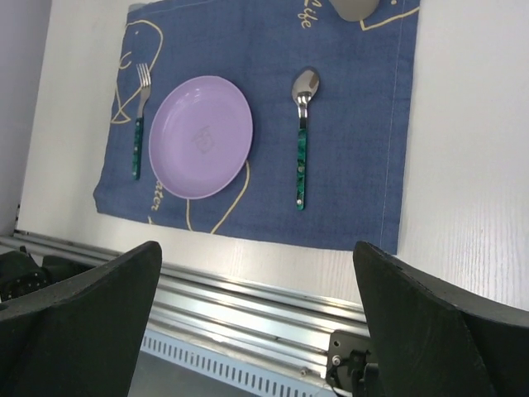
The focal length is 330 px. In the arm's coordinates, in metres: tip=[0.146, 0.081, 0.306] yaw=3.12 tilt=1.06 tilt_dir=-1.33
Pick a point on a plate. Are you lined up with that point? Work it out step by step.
Plate: at (202, 127)
Going straight down, the gripper lands at: (354, 244)
Offset right in the image ≈ -0.240 m
Offset up in the image ≈ 0.191 m
Image right, in the arm's axes = (cos(yaw), sin(yaw)) = (cos(3.12), sin(3.12)) = (-1.000, 0.022)
Image up, in the arm's axes = (-sin(yaw), cos(yaw)) = (-0.022, -1.000)
Move = offset right * image right + offset up * image up = -0.240 * (-1.000, 0.022) + 0.191 * (-0.022, -1.000) = (0.236, -0.196) m
Target = tip + move = (0.146, 0.081) + (0.236, -0.196) = (0.382, -0.115) m
Length of the move = sqrt(0.236^2 + (-0.196)^2) = 0.307 m
Lined up (within 0.02 m)? 0.307 >= 0.02, so no
